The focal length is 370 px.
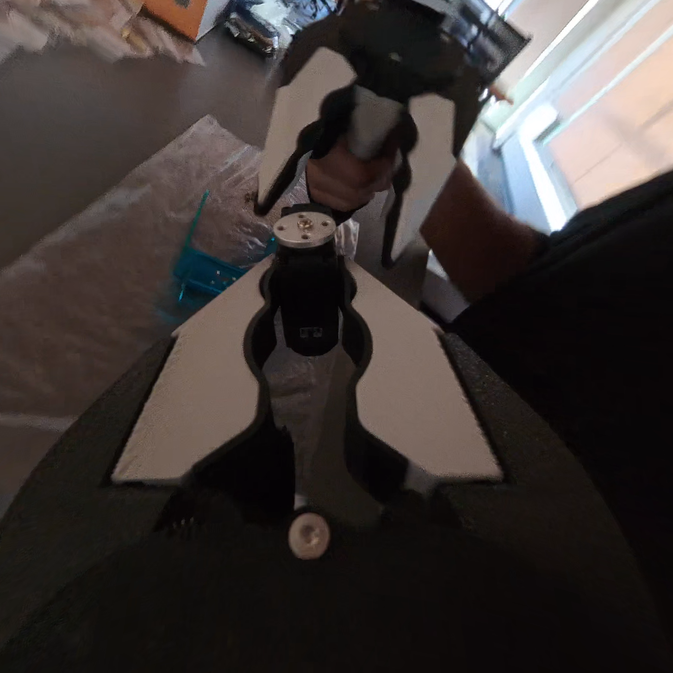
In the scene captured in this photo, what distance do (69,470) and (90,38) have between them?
1.239 ft

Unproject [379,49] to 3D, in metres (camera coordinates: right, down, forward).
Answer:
(0.022, -0.147, 0.177)

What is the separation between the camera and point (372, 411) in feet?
0.253

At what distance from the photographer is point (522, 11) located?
180.99 inches

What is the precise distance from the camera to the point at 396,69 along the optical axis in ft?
0.590

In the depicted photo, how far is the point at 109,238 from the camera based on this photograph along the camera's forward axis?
0.658 feet

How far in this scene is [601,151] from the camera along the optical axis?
2933 mm

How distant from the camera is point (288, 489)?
192mm

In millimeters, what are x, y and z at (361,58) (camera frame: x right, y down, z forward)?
(13, -145, 180)

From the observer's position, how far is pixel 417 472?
68 mm

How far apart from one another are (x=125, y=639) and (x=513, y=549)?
0.169 ft

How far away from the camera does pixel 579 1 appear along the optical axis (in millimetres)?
4398

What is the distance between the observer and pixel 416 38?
18.7cm

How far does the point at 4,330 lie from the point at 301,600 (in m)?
0.176

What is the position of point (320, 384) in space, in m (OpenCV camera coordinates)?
(-0.011, 0.029, 0.236)

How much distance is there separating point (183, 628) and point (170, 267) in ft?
0.662

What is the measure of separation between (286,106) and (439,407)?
0.142m
